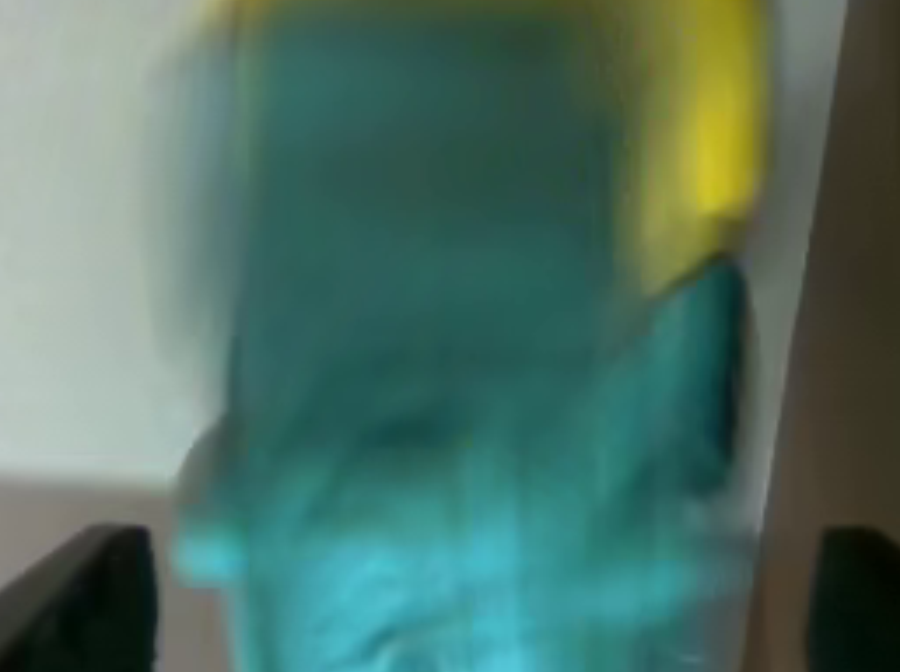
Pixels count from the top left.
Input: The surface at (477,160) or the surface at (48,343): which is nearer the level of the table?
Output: The surface at (48,343)
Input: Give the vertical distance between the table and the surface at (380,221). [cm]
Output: 7.7 centimeters
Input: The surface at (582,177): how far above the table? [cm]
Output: 7.6 centimeters
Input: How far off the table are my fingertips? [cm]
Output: 8.0 centimeters
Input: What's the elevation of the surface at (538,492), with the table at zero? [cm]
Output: 7.9 centimeters
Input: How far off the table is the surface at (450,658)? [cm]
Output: 8.1 centimeters
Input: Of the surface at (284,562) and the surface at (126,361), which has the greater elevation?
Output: The surface at (284,562)
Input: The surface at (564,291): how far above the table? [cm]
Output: 7.7 centimeters
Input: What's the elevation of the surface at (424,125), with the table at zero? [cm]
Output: 7.5 centimeters
